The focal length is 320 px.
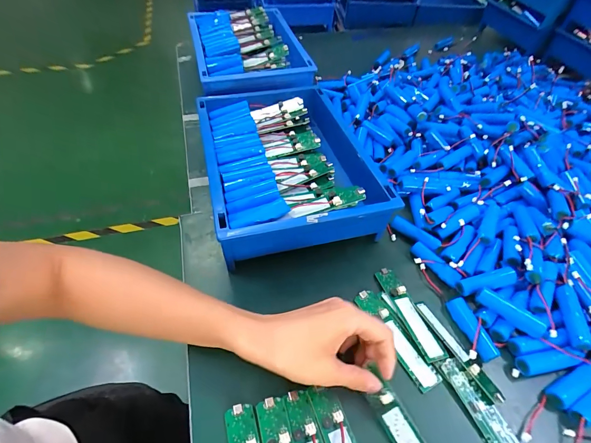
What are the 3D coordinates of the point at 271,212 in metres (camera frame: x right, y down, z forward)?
(-0.027, -0.011, 0.360)

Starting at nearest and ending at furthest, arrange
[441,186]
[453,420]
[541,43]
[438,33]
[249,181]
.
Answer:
1. [453,420]
2. [249,181]
3. [441,186]
4. [541,43]
5. [438,33]

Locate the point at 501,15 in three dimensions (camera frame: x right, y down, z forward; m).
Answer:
(0.550, -0.552, 0.858)

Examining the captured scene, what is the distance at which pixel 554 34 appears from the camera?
0.758 meters

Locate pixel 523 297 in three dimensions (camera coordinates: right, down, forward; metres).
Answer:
(0.261, 0.087, 0.377)

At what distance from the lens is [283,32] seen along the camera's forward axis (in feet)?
2.220

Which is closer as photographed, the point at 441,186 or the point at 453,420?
the point at 453,420

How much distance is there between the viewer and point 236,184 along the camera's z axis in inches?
16.54

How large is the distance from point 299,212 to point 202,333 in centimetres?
16.0

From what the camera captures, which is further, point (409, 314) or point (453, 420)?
point (409, 314)

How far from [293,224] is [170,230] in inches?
45.33

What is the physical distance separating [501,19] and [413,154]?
0.672 meters

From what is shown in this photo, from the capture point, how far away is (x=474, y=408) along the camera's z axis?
31.5cm

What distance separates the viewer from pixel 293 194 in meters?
0.428

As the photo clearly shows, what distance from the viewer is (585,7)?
70.3cm

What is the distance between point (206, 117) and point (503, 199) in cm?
46.7

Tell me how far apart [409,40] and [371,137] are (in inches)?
23.13

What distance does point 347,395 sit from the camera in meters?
0.321

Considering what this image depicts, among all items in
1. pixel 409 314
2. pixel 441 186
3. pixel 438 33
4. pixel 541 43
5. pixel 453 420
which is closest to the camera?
pixel 453 420

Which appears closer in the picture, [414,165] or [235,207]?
[235,207]

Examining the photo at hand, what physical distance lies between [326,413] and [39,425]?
1.077 ft

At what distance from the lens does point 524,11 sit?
31.01 inches

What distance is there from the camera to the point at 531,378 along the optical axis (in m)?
0.343
